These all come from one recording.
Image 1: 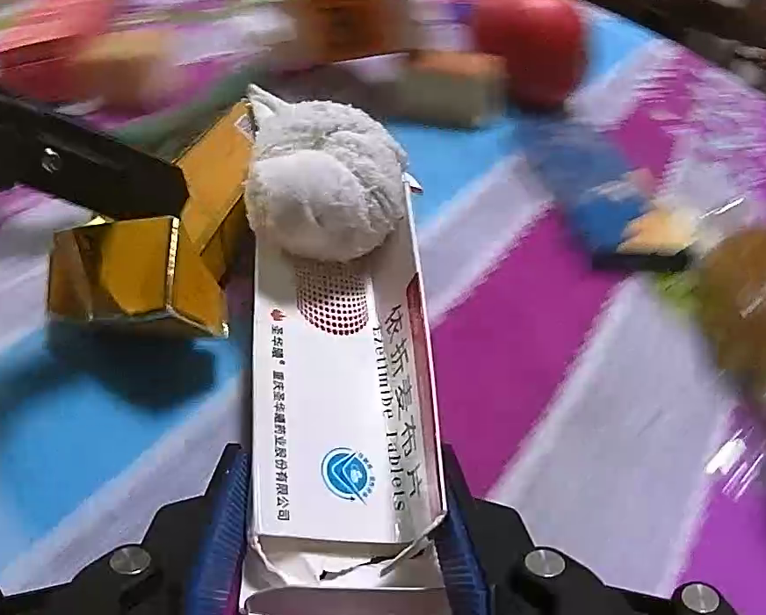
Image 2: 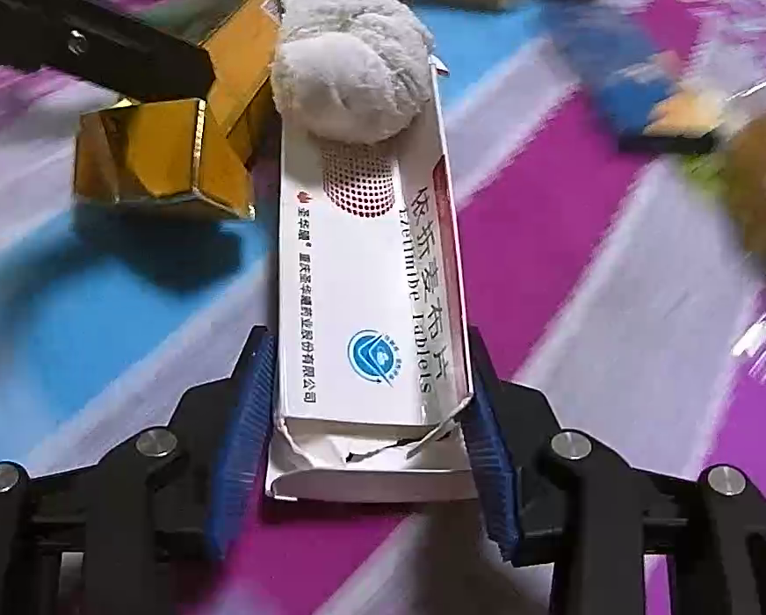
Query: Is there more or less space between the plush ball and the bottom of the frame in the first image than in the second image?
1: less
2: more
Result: 1
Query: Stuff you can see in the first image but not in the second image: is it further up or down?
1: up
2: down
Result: 1
